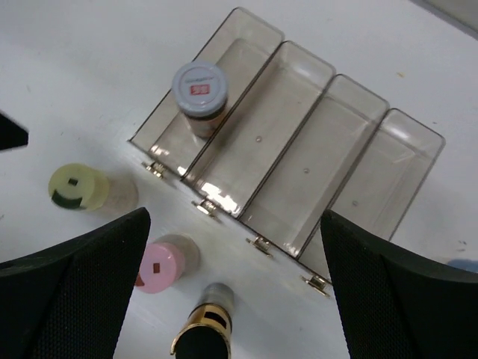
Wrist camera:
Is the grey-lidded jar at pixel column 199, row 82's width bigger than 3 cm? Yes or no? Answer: yes
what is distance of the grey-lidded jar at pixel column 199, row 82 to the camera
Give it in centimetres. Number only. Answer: 32.0
